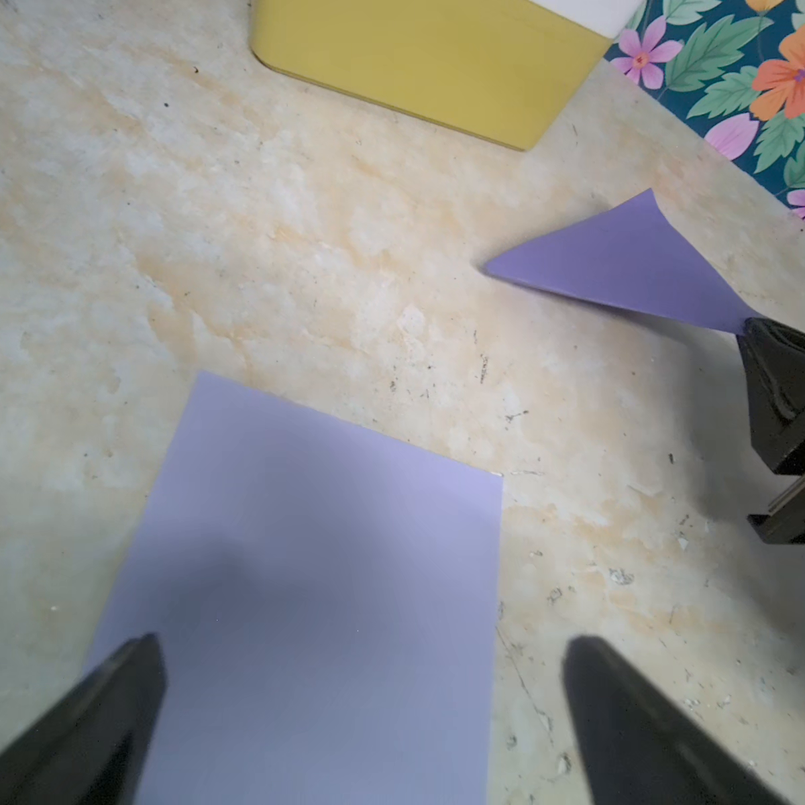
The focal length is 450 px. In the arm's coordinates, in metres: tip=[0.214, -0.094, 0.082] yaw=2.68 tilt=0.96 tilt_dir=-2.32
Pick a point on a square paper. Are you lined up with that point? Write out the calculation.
Square paper: at (307, 592)
Going straight down, the gripper lands at: (289, 646)
Error right in the image ≈ 0.005 m
Error up in the image ≈ 0.016 m
Image right, in the arm's axes = (cos(yaw), sin(yaw)) = (cos(2.68), sin(2.68)) = (-0.895, 0.445)
Image up, in the arm's axes = (-sin(yaw), cos(yaw)) = (-0.445, -0.895)
Move = error right × image right + error up × image up = 0.005 × (-0.895, 0.445) + 0.016 × (-0.445, -0.895) = (-0.012, -0.012) m
New position = tip + move = (0.214, -0.094) + (-0.012, -0.012) = (0.202, -0.106) m
Distance to move = √((-0.012)² + (-0.012)²) = 0.017 m
Lined up (within 0.02 m)? 0.017 < 0.02, so yes
